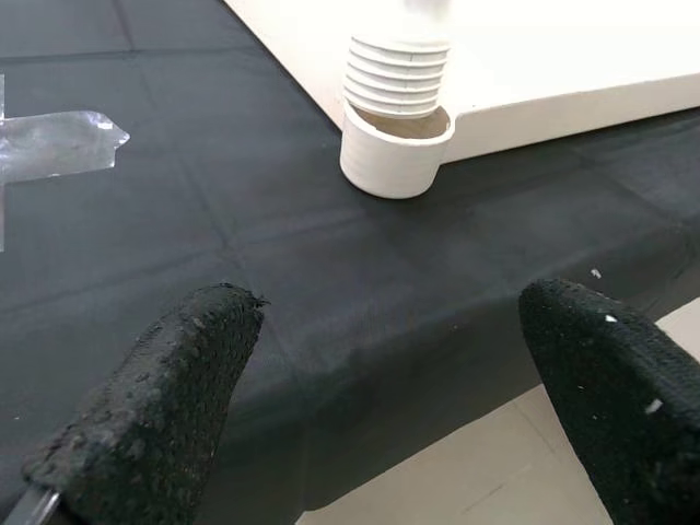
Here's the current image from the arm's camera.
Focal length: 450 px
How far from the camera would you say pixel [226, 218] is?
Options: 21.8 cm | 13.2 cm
21.8 cm
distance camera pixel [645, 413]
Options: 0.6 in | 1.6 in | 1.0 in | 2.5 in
2.5 in
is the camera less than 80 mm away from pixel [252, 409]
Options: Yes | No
No
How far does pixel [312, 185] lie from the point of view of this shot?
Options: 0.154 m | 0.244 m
0.244 m
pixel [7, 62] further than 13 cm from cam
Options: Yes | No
Yes
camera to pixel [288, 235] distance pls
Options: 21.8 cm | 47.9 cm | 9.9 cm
21.8 cm
